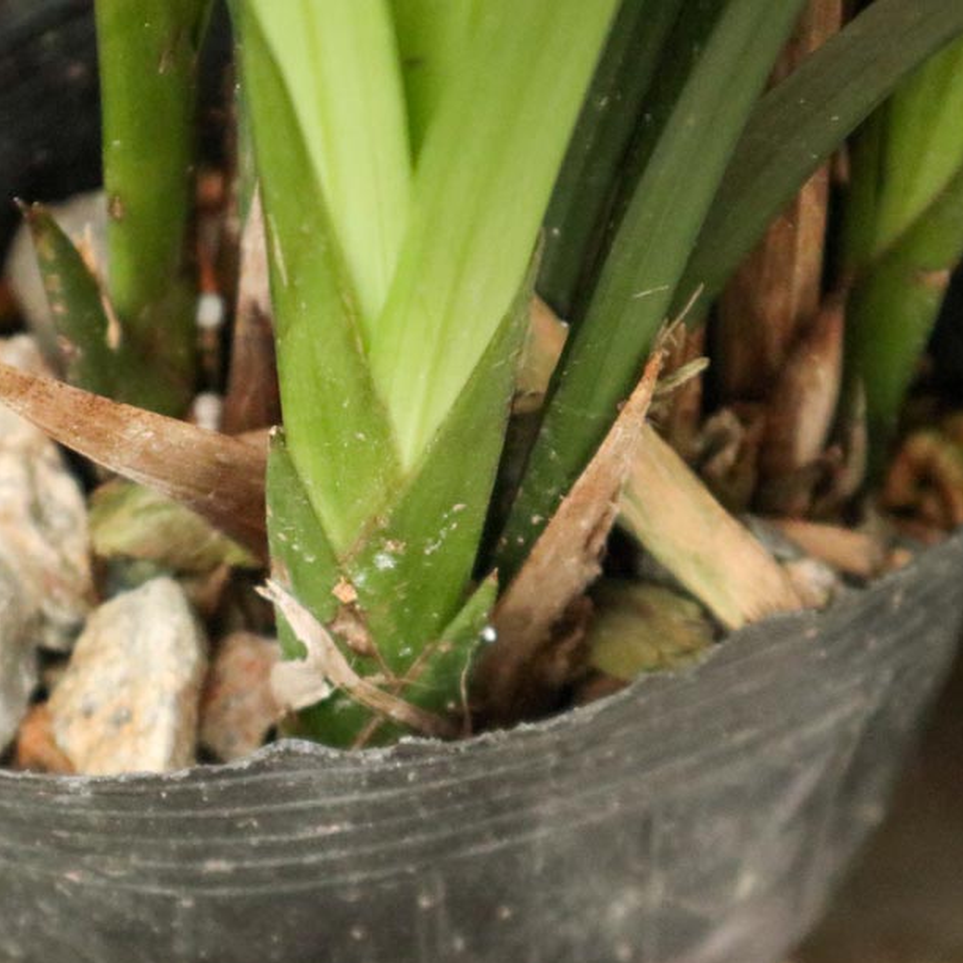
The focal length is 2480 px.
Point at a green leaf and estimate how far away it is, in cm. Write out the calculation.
Pixel: (438, 509)
Opposite edges: (382, 658), (533, 270)
Apparent size = sqrt((533 - 382)**2 + (658 - 270)**2) = 416 px
Real size ~ 5.6 cm
Depth = focal length * real size / apparent size = 2480 * 5.6 / 416 = 33.4 cm
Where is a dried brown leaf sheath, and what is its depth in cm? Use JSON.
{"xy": [128, 442], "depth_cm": 34.9}
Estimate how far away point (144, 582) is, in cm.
39.9
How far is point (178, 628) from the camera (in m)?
0.385
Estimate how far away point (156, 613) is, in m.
0.386
